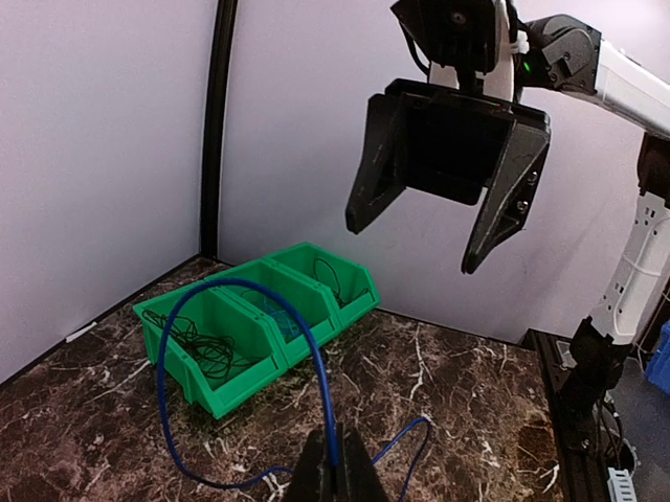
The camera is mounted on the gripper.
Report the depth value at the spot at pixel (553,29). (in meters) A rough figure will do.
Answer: ~0.20 m
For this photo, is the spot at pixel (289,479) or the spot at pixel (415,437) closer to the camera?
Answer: the spot at pixel (289,479)
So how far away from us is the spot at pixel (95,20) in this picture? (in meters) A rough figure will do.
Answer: ~0.36 m
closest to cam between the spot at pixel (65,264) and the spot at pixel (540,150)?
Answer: the spot at pixel (540,150)
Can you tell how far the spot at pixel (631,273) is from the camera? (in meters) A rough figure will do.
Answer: ~0.33 m
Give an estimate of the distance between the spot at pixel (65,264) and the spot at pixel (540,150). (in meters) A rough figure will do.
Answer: ~0.58 m
